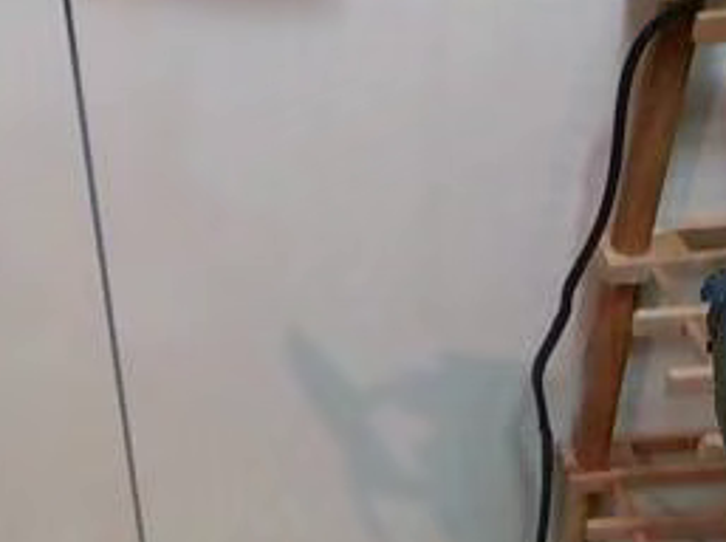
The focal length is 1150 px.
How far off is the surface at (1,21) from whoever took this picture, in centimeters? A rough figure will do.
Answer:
~56 centimeters.
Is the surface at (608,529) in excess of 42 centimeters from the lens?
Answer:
Yes.
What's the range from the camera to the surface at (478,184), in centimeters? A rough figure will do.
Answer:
~65 centimeters.
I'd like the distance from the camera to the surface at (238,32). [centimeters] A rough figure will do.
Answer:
~58 centimeters.
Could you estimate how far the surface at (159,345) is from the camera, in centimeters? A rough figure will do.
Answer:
~70 centimeters.
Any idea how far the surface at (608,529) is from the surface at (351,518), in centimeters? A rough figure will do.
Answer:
~17 centimeters.
